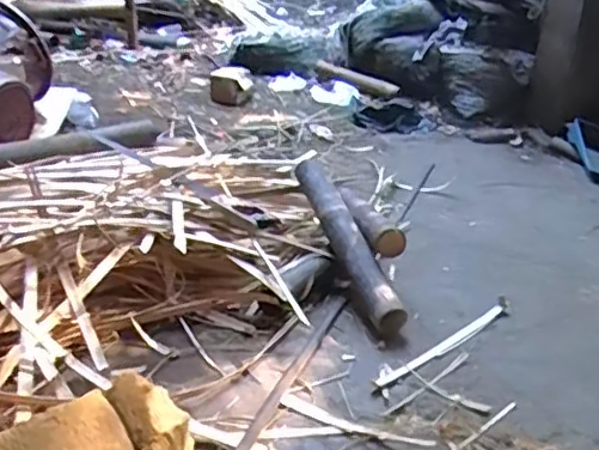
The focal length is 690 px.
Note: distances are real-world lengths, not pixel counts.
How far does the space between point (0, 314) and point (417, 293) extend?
87.8cm

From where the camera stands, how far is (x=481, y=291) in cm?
161.5

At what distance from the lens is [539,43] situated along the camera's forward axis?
266.4 centimetres

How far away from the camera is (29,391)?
1.180m

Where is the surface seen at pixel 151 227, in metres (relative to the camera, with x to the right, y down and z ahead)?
(-0.314, 0.006, 1.481)

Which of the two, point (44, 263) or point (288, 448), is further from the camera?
point (44, 263)

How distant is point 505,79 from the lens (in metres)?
2.759

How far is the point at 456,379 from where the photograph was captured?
1.313m

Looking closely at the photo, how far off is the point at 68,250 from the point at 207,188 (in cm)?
43.7

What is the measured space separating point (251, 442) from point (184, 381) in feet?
0.697

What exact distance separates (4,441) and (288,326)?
66.0 cm

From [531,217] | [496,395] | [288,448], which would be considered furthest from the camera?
[531,217]

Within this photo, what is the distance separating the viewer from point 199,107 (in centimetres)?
283.9

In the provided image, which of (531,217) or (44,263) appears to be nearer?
(44,263)

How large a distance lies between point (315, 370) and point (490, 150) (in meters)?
1.522

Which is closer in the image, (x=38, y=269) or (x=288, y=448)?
(x=288, y=448)

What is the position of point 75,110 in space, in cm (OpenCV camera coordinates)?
(-78.3, -40.0, 245.4)

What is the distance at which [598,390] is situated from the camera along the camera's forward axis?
1291mm

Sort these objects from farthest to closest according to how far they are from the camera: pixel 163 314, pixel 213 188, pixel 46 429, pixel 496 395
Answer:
pixel 213 188, pixel 163 314, pixel 496 395, pixel 46 429

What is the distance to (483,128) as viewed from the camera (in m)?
2.741

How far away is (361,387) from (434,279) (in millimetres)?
459

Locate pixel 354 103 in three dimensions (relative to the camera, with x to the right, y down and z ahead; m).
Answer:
(0.229, -0.505, 2.879)

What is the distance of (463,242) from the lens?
186.4 cm
